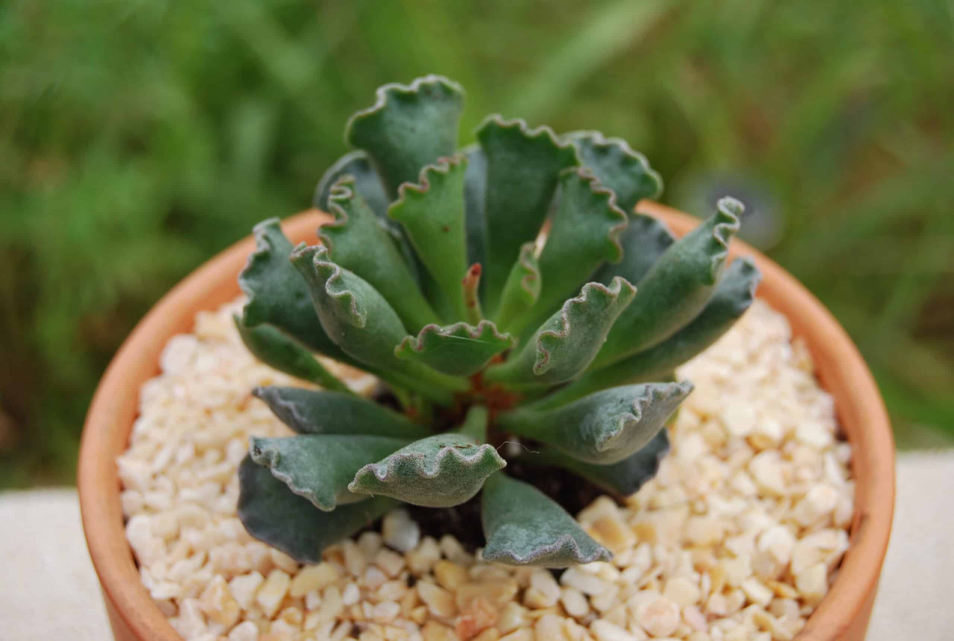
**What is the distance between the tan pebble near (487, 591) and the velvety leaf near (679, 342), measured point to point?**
47 mm

